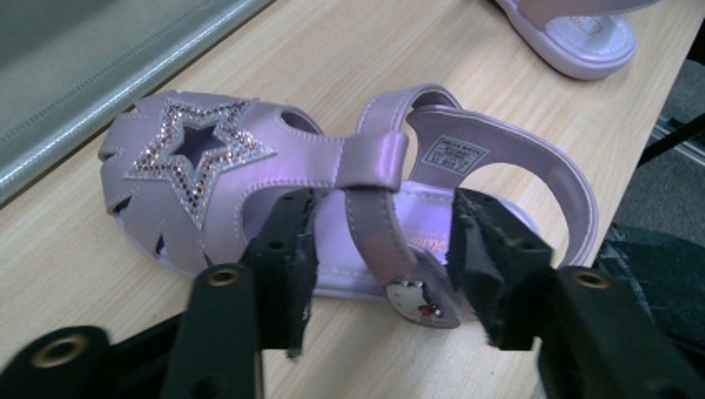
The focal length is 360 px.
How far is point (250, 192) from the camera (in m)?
0.106
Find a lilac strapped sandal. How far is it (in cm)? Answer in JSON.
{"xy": [393, 235], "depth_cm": 9.2}
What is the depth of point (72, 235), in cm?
14.8
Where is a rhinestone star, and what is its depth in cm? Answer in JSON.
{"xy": [228, 148], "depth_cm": 11.3}
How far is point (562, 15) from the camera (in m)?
0.184
